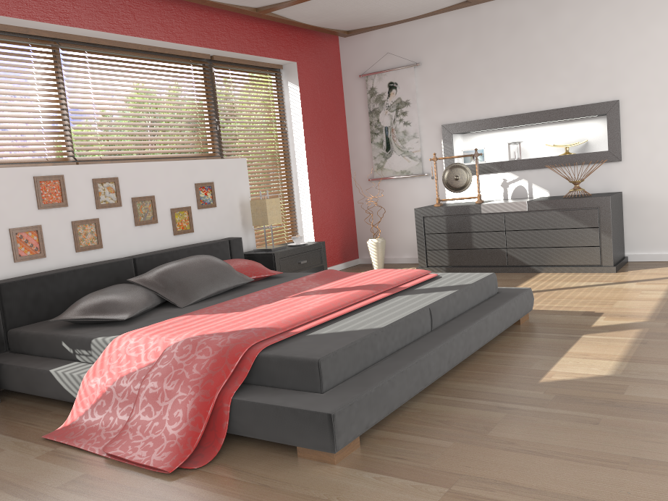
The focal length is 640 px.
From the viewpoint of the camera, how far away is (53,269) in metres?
3.93

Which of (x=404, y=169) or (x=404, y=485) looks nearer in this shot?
(x=404, y=485)

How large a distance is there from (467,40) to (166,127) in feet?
9.64

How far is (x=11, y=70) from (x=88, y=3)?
0.70m

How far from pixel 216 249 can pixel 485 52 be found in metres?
3.15

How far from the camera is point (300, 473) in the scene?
2.10 meters

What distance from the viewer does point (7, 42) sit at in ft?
13.2

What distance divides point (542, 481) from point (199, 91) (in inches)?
172

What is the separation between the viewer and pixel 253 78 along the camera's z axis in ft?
19.8

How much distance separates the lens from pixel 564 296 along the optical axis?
4419mm

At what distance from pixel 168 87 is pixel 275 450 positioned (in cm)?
364

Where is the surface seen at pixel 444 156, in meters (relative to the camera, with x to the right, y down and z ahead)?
(1.08, -0.92, 6.35)

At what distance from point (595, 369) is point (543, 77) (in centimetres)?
362

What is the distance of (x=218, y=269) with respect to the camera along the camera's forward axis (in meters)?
4.03

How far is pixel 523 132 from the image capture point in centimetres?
616

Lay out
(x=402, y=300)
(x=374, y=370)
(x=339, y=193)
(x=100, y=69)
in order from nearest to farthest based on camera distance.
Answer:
1. (x=374, y=370)
2. (x=402, y=300)
3. (x=100, y=69)
4. (x=339, y=193)

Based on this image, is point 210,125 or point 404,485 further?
point 210,125

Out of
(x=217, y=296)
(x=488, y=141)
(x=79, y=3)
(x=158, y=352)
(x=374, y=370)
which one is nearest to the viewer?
(x=374, y=370)

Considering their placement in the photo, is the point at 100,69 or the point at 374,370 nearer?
the point at 374,370

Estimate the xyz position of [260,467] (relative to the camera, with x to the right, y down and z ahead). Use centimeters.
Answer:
(-25, 74, 217)

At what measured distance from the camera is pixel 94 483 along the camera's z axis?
85.3 inches

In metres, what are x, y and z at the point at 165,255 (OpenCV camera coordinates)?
(-1.17, 0.04, 4.43)

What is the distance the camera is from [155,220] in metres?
4.59
